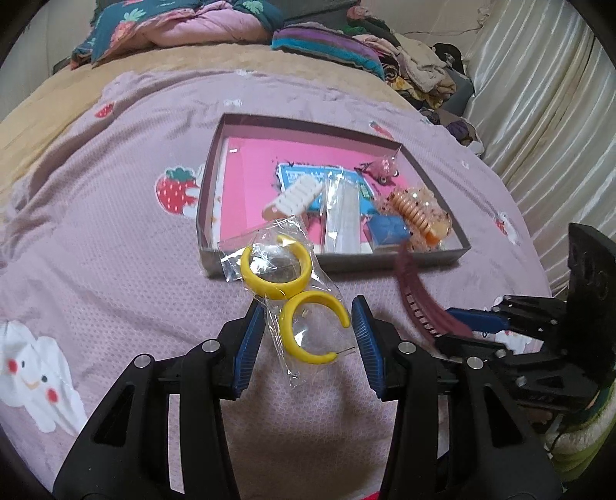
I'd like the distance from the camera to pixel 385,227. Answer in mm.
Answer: Approximately 234 millimeters.
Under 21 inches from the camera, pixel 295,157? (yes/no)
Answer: yes
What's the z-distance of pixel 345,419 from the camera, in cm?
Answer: About 14.3 centimeters from the camera.
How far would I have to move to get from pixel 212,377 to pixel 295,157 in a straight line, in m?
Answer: Roughly 0.291 meters in a straight line.
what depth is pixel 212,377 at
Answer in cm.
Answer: Its depth is about 6.3 centimeters.
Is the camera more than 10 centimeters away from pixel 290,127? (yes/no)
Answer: yes
